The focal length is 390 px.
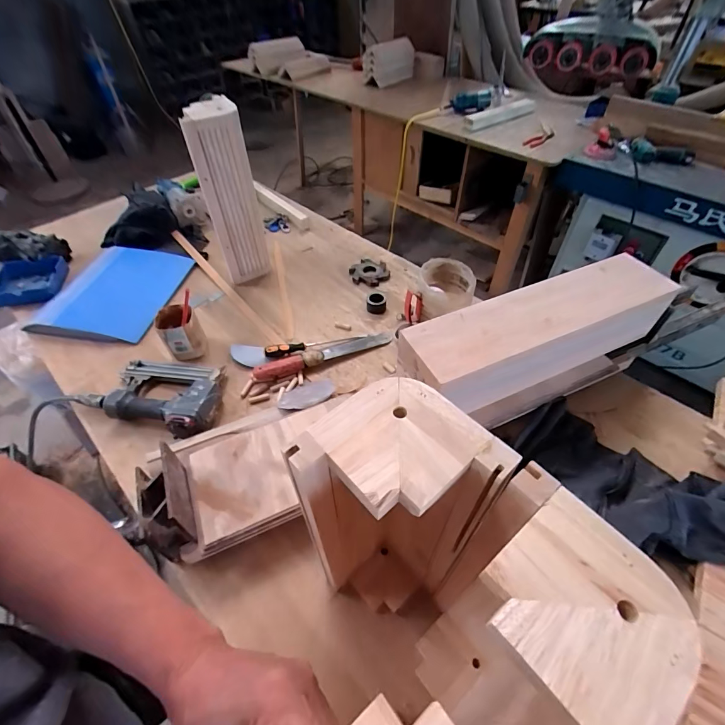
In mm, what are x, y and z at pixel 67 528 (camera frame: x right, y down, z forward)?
(-231, 130, 302)

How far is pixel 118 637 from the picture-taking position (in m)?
0.271

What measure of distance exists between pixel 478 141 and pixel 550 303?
1.357m

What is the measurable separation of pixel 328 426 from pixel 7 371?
1.503m

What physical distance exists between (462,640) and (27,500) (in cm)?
49.0

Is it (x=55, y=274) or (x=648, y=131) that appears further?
(x=648, y=131)

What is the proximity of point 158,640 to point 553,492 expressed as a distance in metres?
0.290

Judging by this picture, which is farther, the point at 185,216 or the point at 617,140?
the point at 617,140

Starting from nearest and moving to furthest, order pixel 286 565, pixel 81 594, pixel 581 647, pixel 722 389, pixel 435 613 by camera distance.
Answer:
pixel 581 647 < pixel 81 594 < pixel 435 613 < pixel 286 565 < pixel 722 389

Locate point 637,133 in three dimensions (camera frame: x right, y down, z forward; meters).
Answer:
(1.060, -0.885, 1.485)

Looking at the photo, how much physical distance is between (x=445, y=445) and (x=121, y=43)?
282.1 cm

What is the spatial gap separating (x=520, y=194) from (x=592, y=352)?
4.084 ft

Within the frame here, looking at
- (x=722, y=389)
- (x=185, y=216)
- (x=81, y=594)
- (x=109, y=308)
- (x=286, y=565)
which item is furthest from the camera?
(x=185, y=216)

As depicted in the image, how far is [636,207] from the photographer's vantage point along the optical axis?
4.706 ft

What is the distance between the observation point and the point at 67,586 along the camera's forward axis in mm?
279

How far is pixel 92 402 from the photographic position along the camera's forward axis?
711 mm

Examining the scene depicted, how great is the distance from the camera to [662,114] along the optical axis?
1455 millimetres

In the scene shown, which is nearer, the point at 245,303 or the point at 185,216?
the point at 245,303

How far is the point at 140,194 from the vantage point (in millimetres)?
1065

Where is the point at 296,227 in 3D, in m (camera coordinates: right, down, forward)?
(-0.197, -0.401, 1.145)

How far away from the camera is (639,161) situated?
4.580ft

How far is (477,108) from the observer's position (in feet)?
6.228

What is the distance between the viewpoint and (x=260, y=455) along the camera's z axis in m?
0.595
